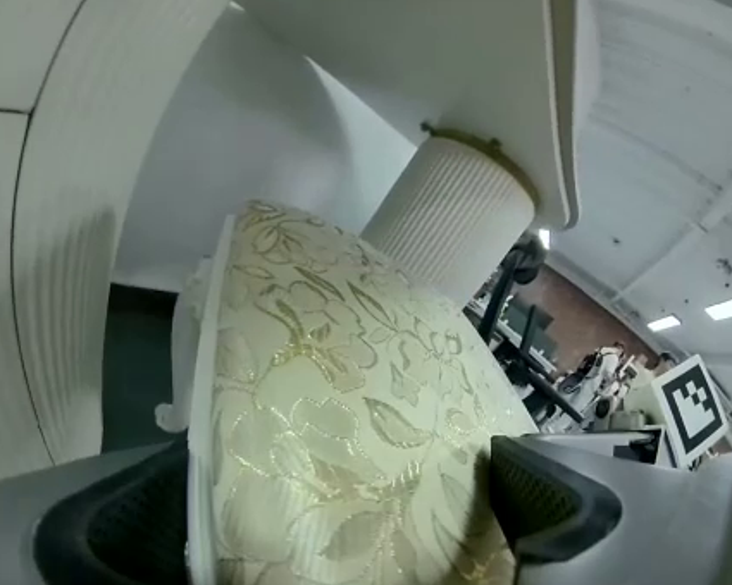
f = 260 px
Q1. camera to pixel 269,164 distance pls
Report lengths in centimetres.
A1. 56.9 centimeters

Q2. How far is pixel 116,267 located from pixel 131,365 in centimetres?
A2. 23.4 centimeters

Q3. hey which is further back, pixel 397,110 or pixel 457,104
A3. pixel 397,110

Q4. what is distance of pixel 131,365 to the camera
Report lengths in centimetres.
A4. 43.1 centimeters

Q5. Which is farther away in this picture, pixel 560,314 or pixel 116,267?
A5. pixel 560,314

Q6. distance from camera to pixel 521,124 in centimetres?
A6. 29.9 centimeters

